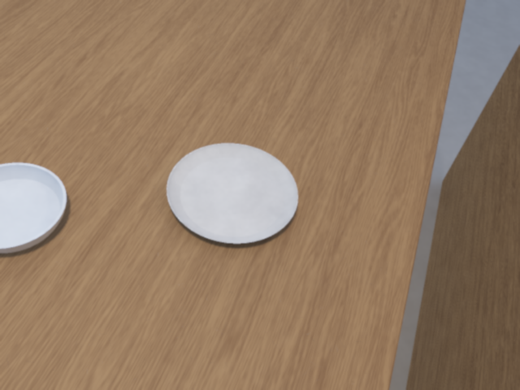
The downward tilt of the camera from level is 49 deg.
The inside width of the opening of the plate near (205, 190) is 18.2 centimetres.
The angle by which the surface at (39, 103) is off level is 0 deg.
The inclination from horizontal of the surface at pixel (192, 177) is 0 deg.
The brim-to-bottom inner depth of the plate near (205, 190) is 1.2 centimetres.
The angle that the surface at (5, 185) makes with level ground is 1 deg.
